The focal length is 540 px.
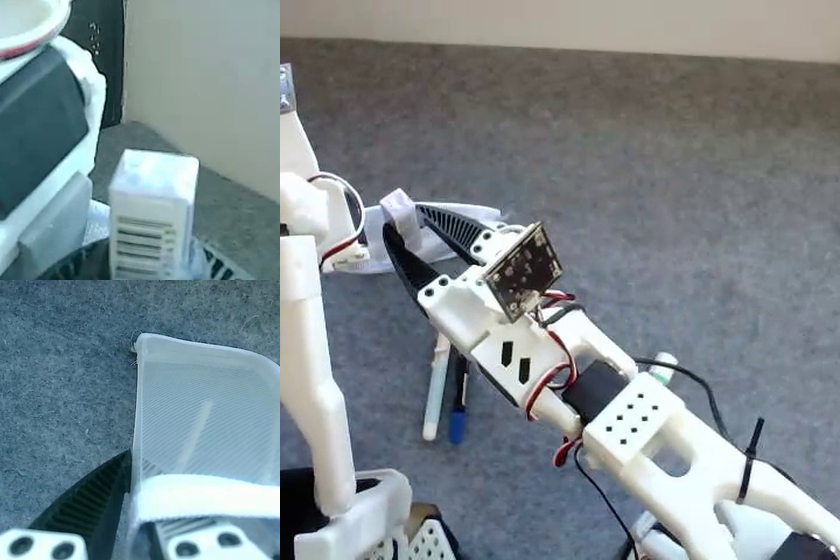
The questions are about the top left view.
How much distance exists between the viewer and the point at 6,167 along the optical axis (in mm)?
102

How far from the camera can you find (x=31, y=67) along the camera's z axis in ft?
0.338

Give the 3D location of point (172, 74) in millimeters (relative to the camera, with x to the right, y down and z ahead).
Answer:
(39, -80, 655)

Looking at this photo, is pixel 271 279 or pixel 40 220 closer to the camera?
pixel 40 220

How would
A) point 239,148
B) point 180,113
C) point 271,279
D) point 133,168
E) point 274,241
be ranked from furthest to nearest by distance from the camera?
point 180,113
point 239,148
point 274,241
point 271,279
point 133,168

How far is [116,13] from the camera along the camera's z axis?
0.717 metres

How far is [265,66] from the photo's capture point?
542 millimetres

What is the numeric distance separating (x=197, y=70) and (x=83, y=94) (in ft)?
1.686

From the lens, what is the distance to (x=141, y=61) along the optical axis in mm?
697

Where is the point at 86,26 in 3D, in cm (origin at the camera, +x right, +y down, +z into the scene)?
(-7.2, -15.3, 73.7)

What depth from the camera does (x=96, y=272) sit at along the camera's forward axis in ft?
0.367

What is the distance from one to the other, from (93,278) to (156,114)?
58.8cm

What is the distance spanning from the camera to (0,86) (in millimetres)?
99

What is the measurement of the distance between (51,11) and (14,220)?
0.140ft

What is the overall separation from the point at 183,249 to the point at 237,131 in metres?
0.490

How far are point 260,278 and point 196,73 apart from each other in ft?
0.871

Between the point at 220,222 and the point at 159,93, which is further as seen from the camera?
the point at 159,93

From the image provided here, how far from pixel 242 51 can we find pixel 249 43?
1.3cm

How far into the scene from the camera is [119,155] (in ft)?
2.182

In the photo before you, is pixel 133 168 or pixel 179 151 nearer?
pixel 133 168

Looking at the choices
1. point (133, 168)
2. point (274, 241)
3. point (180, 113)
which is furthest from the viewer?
point (180, 113)

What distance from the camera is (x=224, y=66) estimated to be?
586 millimetres

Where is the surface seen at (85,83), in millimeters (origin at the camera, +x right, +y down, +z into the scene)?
(-12, -12, 115)
